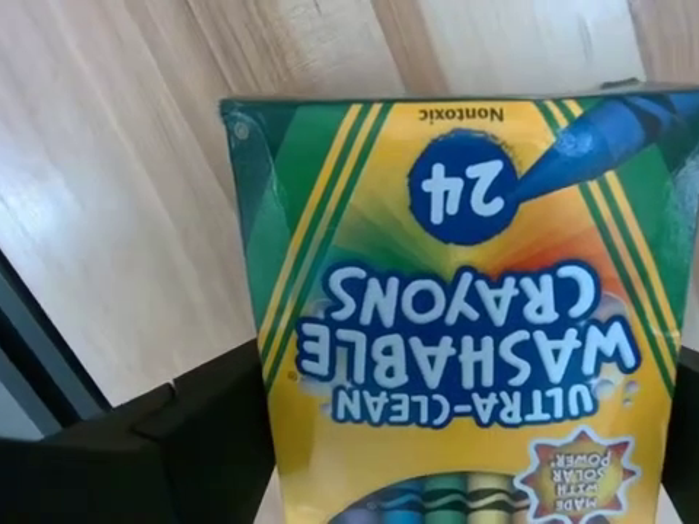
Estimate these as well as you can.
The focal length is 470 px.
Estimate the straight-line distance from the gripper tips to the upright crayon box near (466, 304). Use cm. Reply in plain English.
Something like 4.6 cm.

